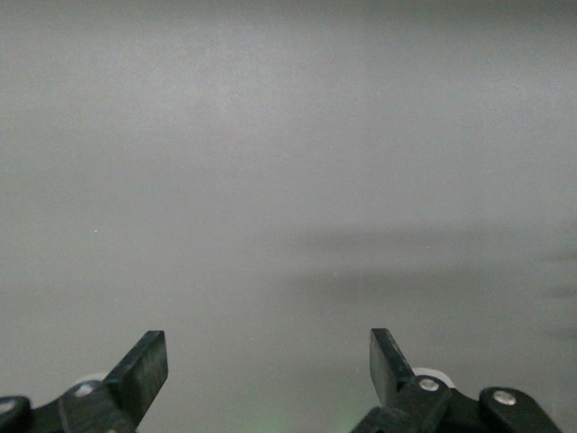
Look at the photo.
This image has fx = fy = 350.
Question: Please tell me the depth of the spot at pixel [265, 236] as seen from the camera.
Answer: about 574 mm

Question: Check whether the spot at pixel [244, 80] lies at a greater depth than the spot at pixel [173, 399]. Answer yes or no.
Answer: no

Question: From this vantage point, how far off is the spot at pixel [223, 161]?
Answer: about 548 mm

Question: How far from the camera would you say the spot at pixel [367, 298] is?
Answer: about 596 mm

